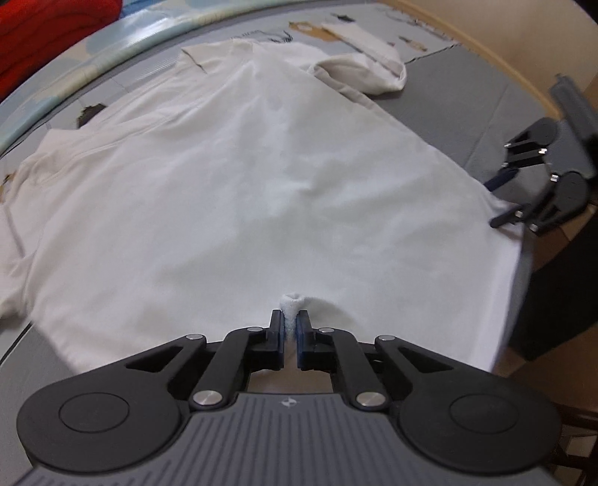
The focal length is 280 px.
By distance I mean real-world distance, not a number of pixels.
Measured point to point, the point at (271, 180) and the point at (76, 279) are 0.189 meters apart.
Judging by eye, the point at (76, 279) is 0.178 meters from the camera.
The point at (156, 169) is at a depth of 0.233 meters.
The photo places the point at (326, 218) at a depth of 0.222 meters.
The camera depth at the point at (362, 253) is 0.210 meters.
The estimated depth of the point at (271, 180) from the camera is 0.233 meters.
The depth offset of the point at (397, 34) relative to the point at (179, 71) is 0.176 meters.
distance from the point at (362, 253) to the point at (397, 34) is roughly 0.660 meters
